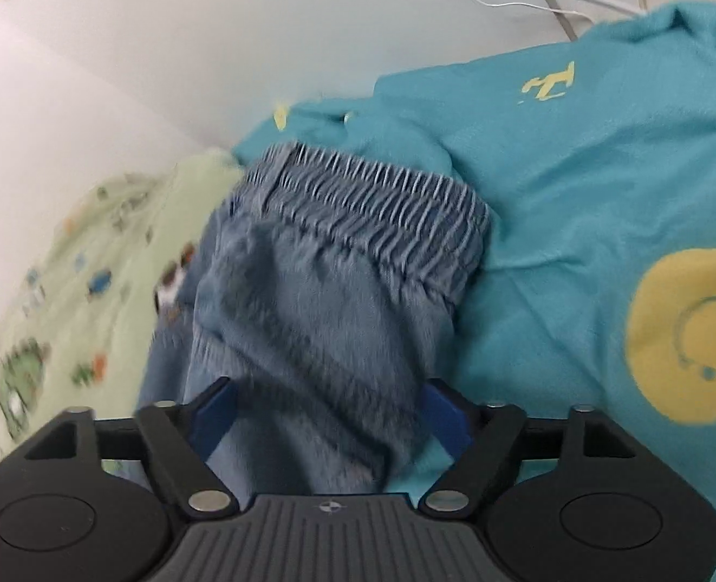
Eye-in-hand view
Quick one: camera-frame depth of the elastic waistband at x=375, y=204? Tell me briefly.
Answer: Close to 6.8 inches.
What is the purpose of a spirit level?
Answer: A spirit level is used to check whether a surface is perfectly horizontal or vertical.
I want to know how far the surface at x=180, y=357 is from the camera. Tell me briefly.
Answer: 10.1 inches from the camera.
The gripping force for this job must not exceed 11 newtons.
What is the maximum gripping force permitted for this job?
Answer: The maximum permitted gripping force is 11 newtons.
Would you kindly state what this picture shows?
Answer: The picture shows a gripper positioned in front of a blue denim garment resting among teal and pale green printed fabrics.
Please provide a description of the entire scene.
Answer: A crumpled blue denim garment with a gathered elastic waistband lies on top of a teal fabric with yellow printed designs. A pale green fabric with small colourful prints is to the left, and a plain whitish surface is visible behind the fabrics. The dark jaws of a gripper extend into the view along the bottom edge.
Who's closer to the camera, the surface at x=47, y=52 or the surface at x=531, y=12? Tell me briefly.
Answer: The surface at x=531, y=12.
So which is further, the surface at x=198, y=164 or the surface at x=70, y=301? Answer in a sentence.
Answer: The farther one is the surface at x=70, y=301.
